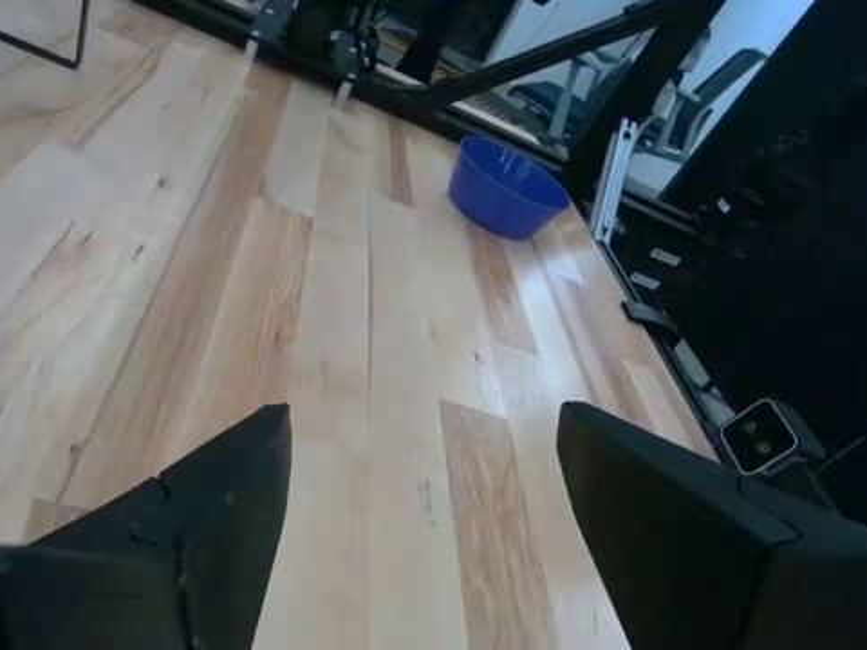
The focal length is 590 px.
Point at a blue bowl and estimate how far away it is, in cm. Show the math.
Location: (508, 195)
Endpoints: (456, 168), (553, 216)
Apparent size = sqrt((553 - 456)**2 + (216 - 168)**2) = 108 px
Actual size ~ 10.0 cm
Depth = focal length * actual size / apparent size = 590 * 10.0 / 108 = 54.6 cm
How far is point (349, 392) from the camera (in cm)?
31.1
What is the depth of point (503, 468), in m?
0.318
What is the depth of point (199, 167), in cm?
41.4
